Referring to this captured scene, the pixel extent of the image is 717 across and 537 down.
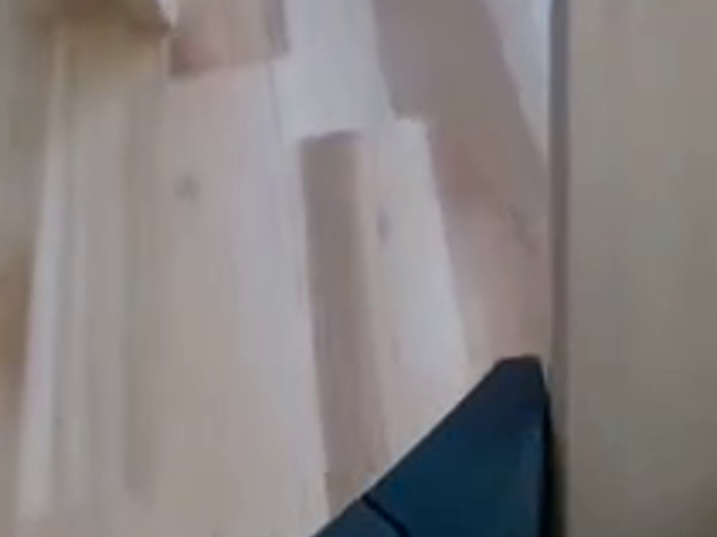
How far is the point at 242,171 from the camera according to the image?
1.273 feet

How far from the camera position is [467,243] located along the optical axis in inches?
13.90

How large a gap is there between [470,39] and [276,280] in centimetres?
11.4

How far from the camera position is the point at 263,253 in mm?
369

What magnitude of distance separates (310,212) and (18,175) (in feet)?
0.350

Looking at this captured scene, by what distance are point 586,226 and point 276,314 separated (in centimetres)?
26.6

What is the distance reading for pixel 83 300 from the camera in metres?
0.375

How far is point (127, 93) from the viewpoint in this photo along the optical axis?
419mm

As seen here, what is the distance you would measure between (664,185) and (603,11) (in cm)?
1.7

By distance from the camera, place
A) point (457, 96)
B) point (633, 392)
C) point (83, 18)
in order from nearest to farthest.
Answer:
point (633, 392) < point (457, 96) < point (83, 18)

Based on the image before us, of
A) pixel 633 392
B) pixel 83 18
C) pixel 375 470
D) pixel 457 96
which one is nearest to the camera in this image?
pixel 633 392

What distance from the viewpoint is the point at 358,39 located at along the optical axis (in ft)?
1.342

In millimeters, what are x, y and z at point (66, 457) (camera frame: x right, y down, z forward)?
(-81, 54, 347)

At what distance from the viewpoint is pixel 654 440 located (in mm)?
90

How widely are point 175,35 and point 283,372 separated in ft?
0.499

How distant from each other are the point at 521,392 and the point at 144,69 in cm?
34.9

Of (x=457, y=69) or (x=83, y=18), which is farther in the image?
(x=83, y=18)

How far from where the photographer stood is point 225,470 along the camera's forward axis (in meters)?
0.332

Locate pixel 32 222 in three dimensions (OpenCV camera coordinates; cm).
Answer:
(-10.5, -1.6, 39.6)

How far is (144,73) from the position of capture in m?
0.423

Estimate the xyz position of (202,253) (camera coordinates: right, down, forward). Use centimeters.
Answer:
(-4.8, -0.5, 37.5)
